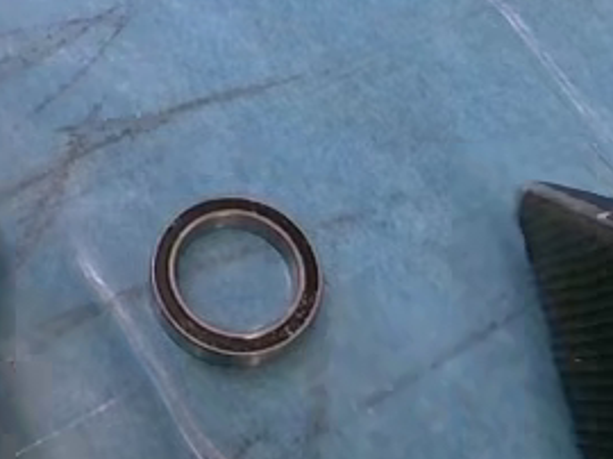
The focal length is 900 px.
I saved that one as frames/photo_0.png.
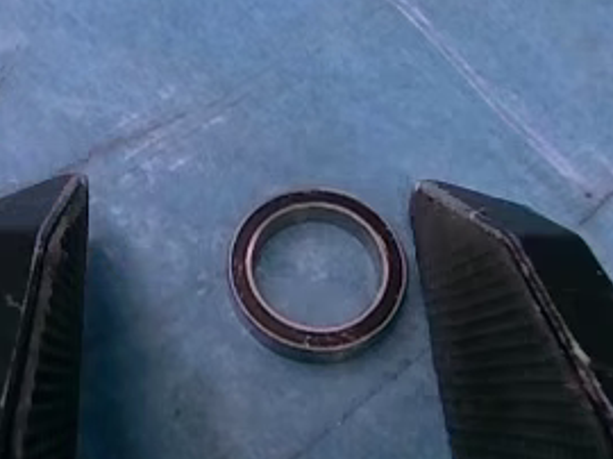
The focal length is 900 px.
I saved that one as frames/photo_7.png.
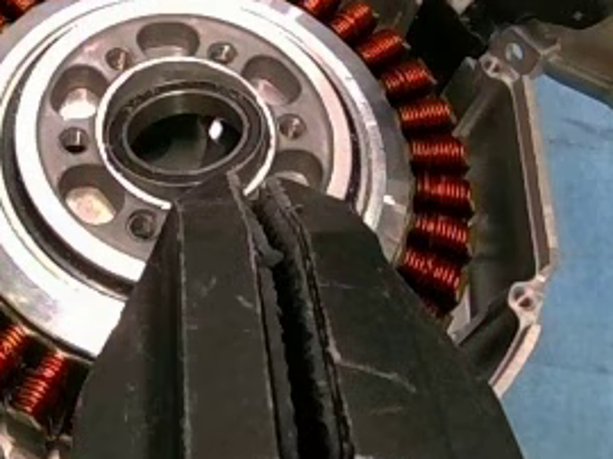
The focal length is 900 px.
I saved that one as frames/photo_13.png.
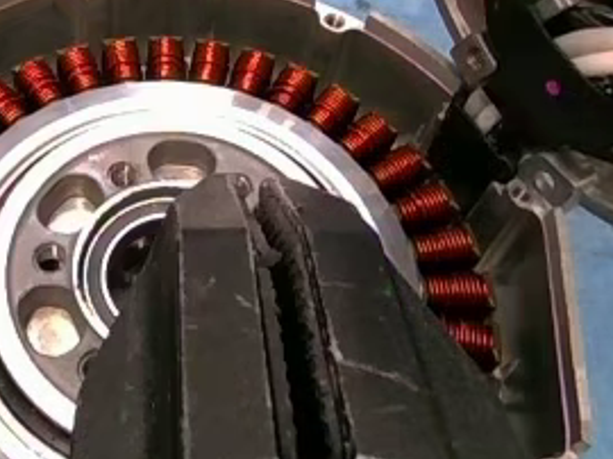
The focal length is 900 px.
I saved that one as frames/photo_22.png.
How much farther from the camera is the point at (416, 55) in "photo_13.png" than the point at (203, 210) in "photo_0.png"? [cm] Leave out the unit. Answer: 2.5
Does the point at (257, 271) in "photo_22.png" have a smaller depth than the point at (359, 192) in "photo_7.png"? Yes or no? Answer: Yes.
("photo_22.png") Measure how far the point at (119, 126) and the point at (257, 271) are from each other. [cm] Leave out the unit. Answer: 4.5
